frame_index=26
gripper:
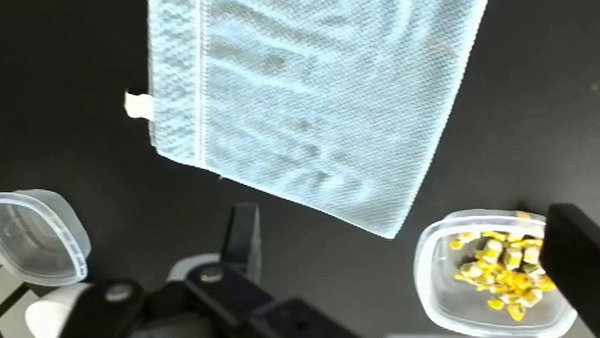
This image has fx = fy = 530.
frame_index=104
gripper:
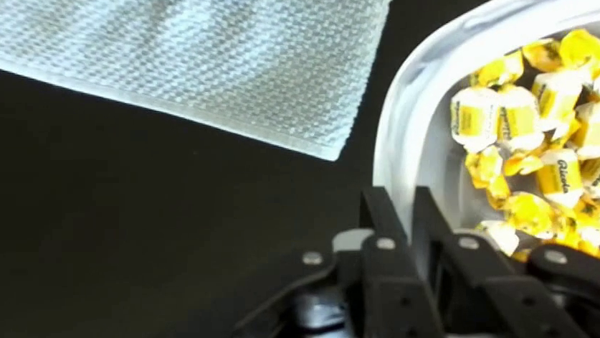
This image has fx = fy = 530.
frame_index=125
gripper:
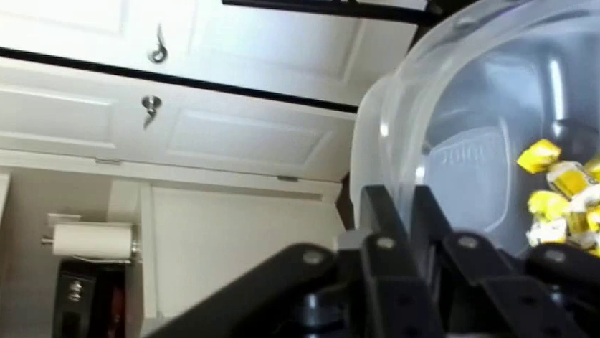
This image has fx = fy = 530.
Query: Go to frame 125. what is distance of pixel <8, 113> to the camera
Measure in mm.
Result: 1512
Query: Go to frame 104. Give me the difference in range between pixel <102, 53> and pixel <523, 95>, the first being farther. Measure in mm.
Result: 86
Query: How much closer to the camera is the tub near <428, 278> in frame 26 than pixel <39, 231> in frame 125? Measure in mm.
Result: 1268
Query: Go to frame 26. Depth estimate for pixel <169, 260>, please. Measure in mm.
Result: 804
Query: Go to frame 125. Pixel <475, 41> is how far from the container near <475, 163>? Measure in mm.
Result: 60
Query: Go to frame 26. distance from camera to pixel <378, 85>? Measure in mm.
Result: 549
